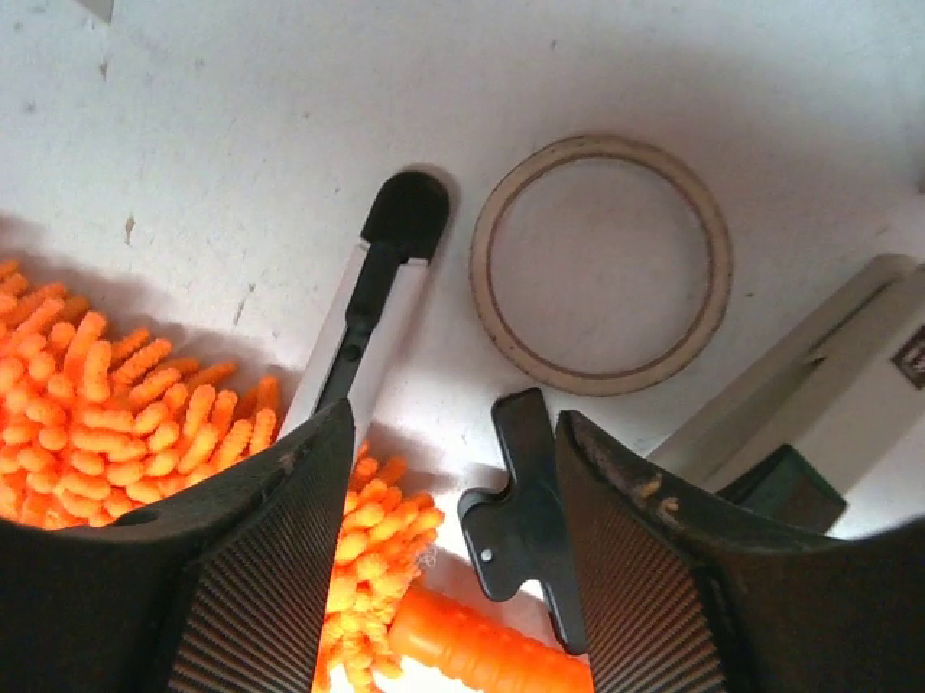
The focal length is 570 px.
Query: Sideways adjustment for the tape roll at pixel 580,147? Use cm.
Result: Something like 4.3cm right.
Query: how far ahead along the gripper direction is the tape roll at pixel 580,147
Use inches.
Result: It's 4.2in.
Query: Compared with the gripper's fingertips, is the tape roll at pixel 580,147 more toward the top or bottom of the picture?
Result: The tape roll at pixel 580,147 is closer to the top edge than the gripper's fingertips.
